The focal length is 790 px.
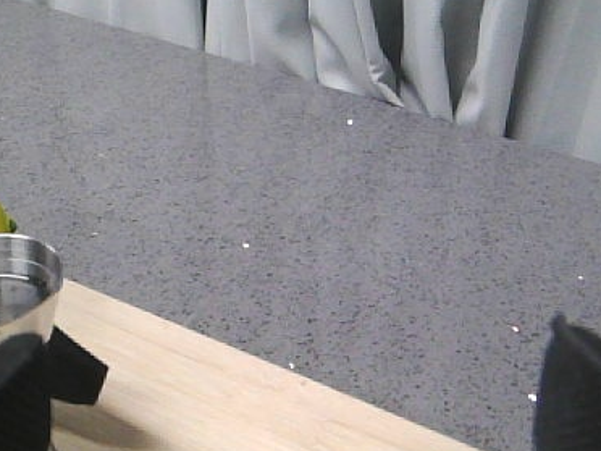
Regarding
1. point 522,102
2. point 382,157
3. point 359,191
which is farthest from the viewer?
point 522,102

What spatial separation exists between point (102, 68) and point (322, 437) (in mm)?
441

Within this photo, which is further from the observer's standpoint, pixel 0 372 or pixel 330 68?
pixel 330 68

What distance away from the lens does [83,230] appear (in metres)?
0.494

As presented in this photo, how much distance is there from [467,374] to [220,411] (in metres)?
0.133

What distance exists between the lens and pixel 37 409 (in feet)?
0.369

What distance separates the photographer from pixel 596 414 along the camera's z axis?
10.2 centimetres

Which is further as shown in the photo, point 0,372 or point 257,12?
point 257,12

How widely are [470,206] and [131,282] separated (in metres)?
0.233

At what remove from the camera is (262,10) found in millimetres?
664

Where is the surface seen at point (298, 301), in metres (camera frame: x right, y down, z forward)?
(-0.001, 0.043, 0.451)

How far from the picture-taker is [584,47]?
587 millimetres

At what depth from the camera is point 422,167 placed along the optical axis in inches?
22.71

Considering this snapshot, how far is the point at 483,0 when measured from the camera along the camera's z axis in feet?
1.938

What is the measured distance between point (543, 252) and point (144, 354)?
0.260m

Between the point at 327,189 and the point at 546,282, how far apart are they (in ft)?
0.517

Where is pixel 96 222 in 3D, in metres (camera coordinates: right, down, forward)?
(-0.129, -0.002, 0.503)

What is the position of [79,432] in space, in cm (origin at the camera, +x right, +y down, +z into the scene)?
(-9.4, 8.8, 34.9)

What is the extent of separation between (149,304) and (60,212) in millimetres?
110

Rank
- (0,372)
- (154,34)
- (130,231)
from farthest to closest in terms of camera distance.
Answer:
1. (154,34)
2. (130,231)
3. (0,372)

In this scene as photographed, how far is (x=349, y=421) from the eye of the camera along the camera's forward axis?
1.183 feet

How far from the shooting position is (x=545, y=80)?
0.614 meters

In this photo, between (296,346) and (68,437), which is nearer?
(68,437)
